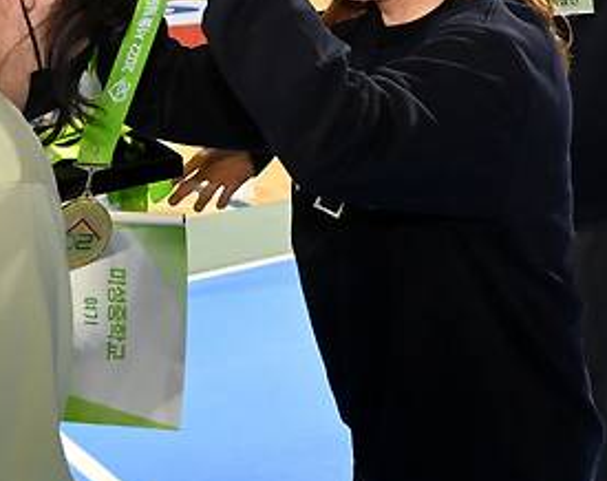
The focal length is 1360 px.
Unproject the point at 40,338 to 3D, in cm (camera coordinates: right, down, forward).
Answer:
(-18, 7, 92)

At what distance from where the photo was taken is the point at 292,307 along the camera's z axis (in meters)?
4.62

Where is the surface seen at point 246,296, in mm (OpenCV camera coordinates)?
(-200, 194, 4720)

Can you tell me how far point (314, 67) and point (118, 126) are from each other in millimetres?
288

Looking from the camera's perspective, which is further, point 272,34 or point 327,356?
point 327,356

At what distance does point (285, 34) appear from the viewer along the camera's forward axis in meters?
1.45

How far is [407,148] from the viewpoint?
58.7 inches

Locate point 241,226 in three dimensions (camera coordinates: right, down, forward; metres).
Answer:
(-0.25, -0.06, 5.57)

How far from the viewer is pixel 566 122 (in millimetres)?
1663

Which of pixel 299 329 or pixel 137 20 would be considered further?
pixel 299 329

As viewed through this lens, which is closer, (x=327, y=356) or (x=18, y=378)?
(x=18, y=378)

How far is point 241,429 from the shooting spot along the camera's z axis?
3.69 m

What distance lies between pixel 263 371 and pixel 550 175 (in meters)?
2.50

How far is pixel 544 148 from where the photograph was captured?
1.62 meters

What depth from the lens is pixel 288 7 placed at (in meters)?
1.46

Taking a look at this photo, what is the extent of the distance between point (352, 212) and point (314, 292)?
4.7 inches

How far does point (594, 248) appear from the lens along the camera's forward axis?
2.29 meters

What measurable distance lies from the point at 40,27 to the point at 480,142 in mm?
621

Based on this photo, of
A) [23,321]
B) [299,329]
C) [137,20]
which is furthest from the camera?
[299,329]

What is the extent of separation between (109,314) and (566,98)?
0.61 m

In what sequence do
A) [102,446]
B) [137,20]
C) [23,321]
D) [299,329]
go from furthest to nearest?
[299,329]
[102,446]
[137,20]
[23,321]

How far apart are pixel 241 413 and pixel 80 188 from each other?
218cm

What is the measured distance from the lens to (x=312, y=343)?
4.27 metres
